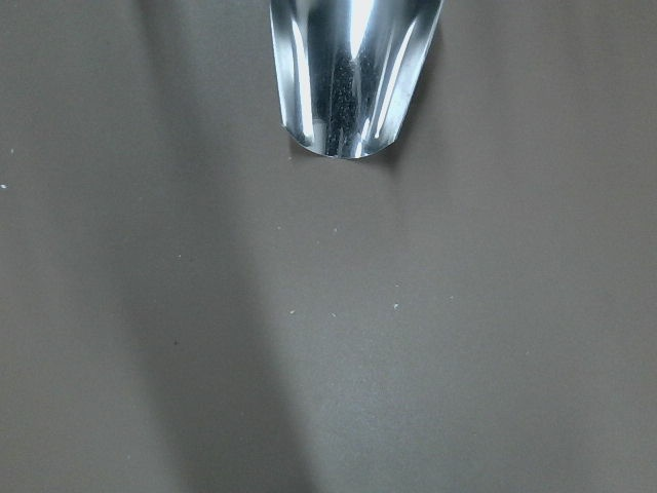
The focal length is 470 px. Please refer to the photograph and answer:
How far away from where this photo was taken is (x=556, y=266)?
306 mm

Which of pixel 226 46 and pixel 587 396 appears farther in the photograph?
pixel 587 396

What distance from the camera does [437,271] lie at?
307mm

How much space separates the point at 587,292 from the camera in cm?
30.8

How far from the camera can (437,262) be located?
30.6 centimetres

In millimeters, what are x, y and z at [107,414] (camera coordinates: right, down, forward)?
(-149, 114, 318)

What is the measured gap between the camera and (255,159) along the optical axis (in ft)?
0.983

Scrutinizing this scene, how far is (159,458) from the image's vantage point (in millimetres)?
321

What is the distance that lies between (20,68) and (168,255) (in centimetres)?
14.7

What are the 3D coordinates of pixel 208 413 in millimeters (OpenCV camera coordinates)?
(-81, 113, 318)

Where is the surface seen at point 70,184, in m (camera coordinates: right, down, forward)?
(-0.165, -0.038, 0.301)

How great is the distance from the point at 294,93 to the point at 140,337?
0.185 m

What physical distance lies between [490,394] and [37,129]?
1.109ft

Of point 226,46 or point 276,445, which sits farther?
point 276,445

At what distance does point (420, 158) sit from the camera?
0.981 feet

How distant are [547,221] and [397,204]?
9.6cm

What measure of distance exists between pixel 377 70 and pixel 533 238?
0.145m

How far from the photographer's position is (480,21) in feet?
0.950

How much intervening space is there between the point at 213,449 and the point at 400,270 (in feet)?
0.573

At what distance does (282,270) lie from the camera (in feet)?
1.008
